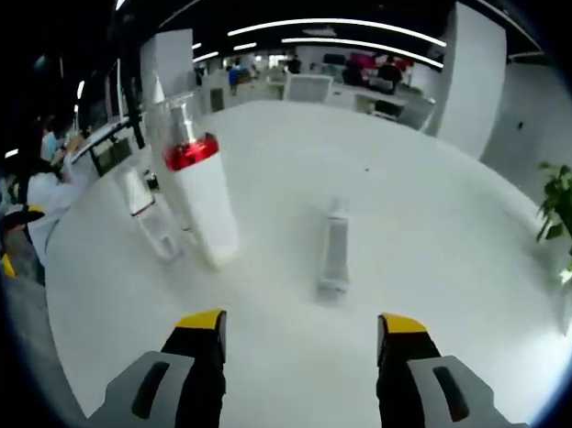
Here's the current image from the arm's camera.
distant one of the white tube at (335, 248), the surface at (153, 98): the white tube at (335, 248)
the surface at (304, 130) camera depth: 0.504 m
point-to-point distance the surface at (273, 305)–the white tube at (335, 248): 0.078 m
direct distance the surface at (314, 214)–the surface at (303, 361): 0.174 m
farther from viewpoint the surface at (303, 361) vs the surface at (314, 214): the surface at (314, 214)
